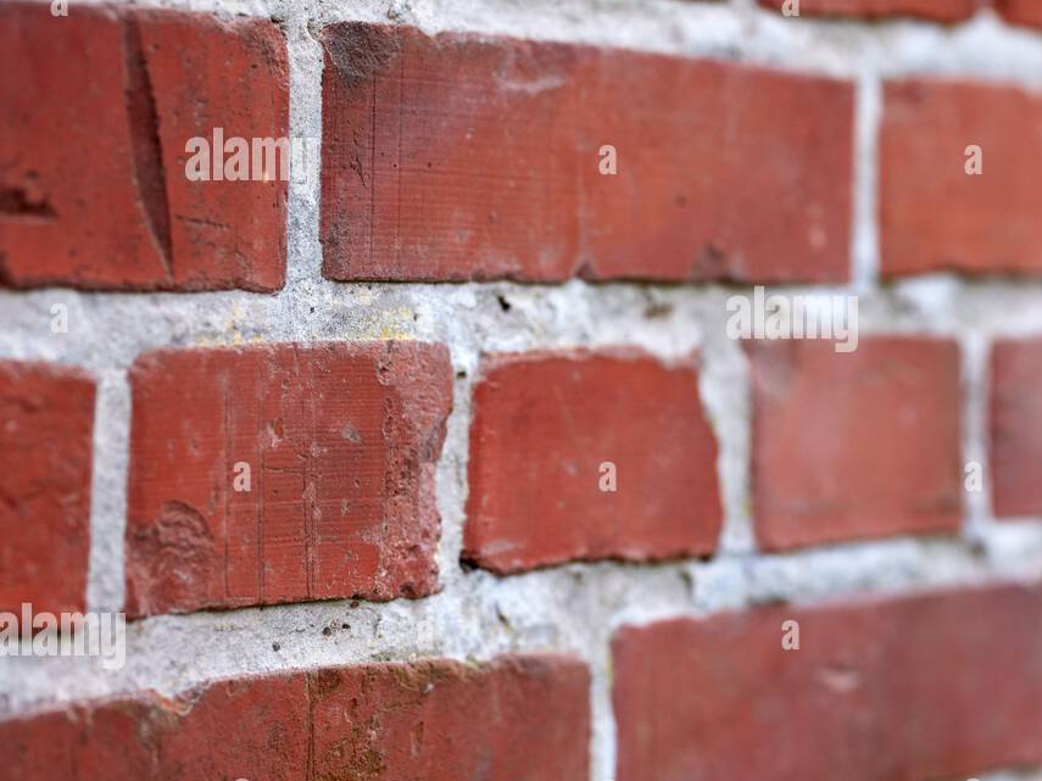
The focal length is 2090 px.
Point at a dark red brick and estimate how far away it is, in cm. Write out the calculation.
Position in the image: (539, 161)
Endpoints: (326, 148), (848, 180)
Size in the image = sqrt((848 - 326)^2 + (180 - 148)^2) = 523 px
Actual size ≈ 15.5 cm
Distance from the camera = focal length * actual size / size in the image = 2090 * 15.5 / 523 = 61.9 cm
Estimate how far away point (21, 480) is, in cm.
55.2
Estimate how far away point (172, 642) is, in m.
0.570
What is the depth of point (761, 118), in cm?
65.1
